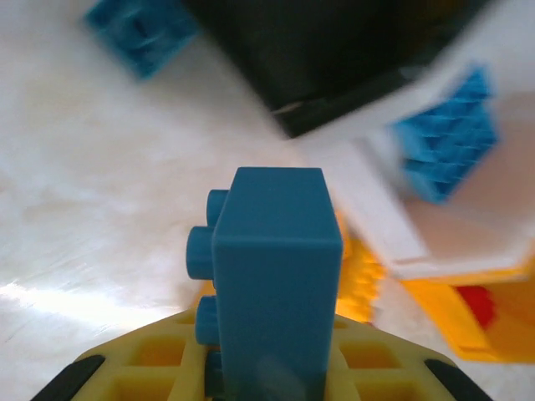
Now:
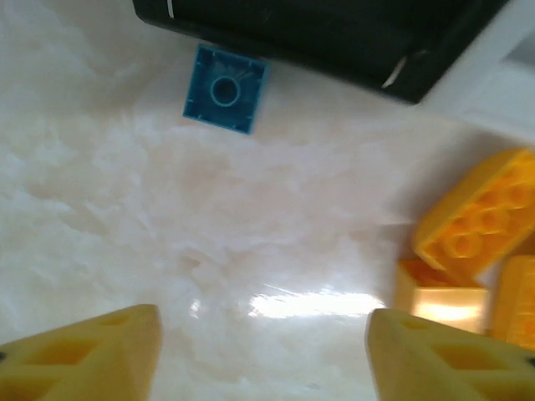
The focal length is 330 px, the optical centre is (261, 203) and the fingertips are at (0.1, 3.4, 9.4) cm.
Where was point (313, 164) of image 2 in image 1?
[182, 148]
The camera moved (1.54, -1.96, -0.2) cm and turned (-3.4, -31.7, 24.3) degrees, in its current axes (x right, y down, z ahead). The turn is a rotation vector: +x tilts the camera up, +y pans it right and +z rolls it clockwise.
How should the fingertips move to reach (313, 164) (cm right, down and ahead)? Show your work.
Same point in image 1: (182, 148)
Lens distortion: small
Corrected for the turn = (182, 148) rotated by (3.4, 31.7, -24.3) degrees = (343, 126)
Disparity in y = 126 - 164 = -38 px
Pixels from centre = 126 - 203 = -77 px
Depth = (focal length * move down - pixels from centre * move ahead) / disparity = (330 * (-1.96) - (-77) * (-0.2)) / (-38) = (-646.8 - 15.4) / (-38) = -662.2 / (-38) = 17.4 cm
Right of the camera = (x - centre x) * depth / focal length = (313 - 261) * 17.4 / 330 = 2.7 cm
Down from the camera = (y - centre y) * depth / focal length = (164 - 203) * 17.4 / 330 = -2.1 cm
Offset = (right, down, depth) - fingertips = (2.7, -2.1, 17.4) - (0.1, 3.4, 9.4) = (2.6, -5.5, 8.0) cm
Would closing now pinch that exact spot? no
